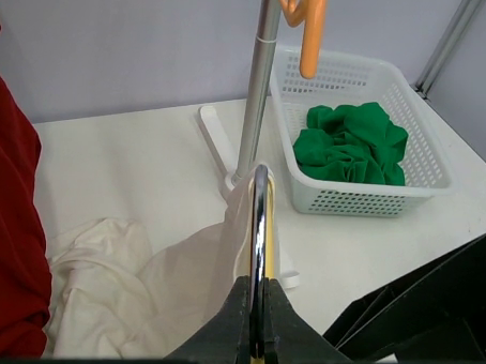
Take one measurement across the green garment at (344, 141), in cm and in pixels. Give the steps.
Real span ≈ 17.2 cm
Edge pixels: (297, 138), (405, 145)
Apparent span = sqrt((405 - 297)^2 + (145 - 138)^2) = 108 px
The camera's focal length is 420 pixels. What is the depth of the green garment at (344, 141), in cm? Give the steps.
Depth = focal length * real span / apparent span = 420 * 17.2 / 108 = 66.9 cm
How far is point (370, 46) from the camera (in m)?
0.85
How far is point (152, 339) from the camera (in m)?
0.47
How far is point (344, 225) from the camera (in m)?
0.65
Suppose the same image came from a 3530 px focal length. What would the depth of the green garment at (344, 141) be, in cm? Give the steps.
Depth = focal length * real span / apparent span = 3530 * 17.2 / 108 = 562.2 cm
